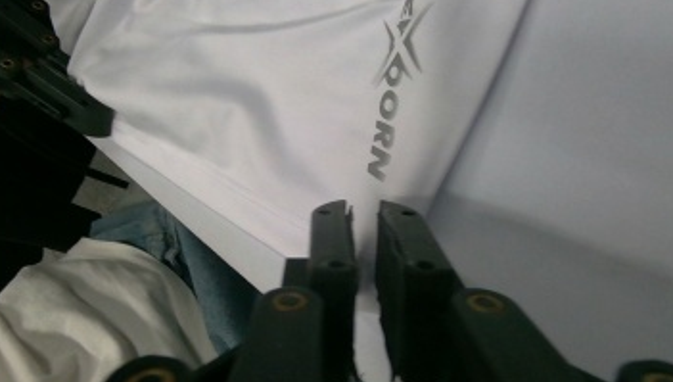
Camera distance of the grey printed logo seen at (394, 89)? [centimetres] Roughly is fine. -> 13 centimetres or so.
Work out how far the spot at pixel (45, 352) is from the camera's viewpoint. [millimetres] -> Approximately 255 millimetres.
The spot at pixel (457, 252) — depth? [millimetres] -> It's 113 millimetres away.
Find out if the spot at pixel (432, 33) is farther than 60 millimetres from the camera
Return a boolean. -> True
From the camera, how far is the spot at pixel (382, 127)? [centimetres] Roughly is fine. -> Looks like 12 centimetres.
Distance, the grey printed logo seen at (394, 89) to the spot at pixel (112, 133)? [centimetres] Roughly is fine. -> About 16 centimetres, straight-line.
